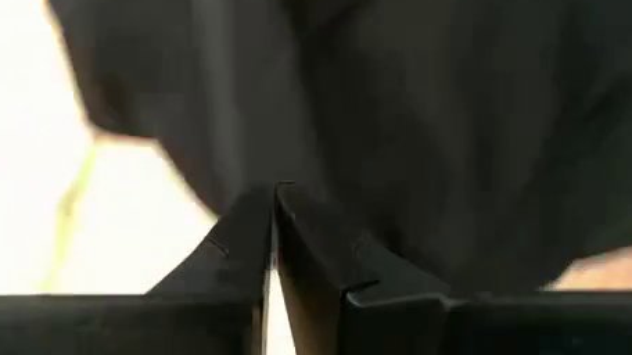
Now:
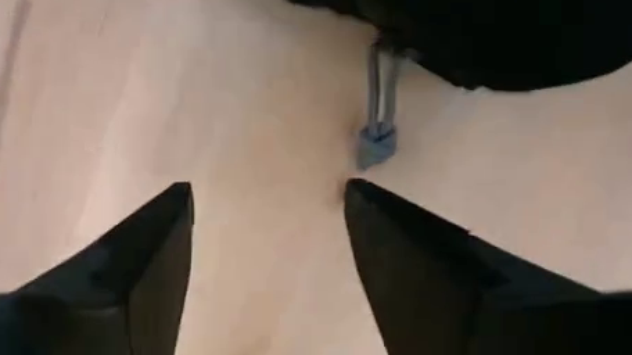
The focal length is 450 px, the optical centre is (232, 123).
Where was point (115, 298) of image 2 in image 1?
on the gripper
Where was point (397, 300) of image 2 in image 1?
on the gripper
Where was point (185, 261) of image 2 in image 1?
on the gripper
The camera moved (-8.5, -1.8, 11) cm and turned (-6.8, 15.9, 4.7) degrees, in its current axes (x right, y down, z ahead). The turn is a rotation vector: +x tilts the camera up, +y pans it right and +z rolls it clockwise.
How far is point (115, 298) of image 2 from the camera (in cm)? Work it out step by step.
Same point in image 1: it moves with the camera, so can't triangulate
Depth: about 5.6 cm
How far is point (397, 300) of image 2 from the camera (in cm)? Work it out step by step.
Same point in image 1: it moves with the camera, so can't triangulate
Depth: about 8.1 cm
